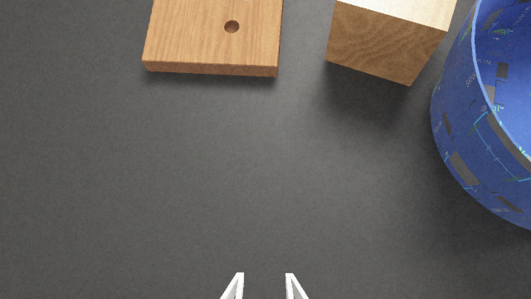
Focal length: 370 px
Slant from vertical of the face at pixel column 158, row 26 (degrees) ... 90°
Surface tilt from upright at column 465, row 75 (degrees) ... 4°
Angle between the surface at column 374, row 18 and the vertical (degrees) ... 0°
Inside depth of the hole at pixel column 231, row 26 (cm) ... 0.5 cm
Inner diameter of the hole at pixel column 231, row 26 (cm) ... 1.0 cm
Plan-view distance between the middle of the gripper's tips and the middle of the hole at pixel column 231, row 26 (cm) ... 15.0 cm
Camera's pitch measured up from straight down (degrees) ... 18°
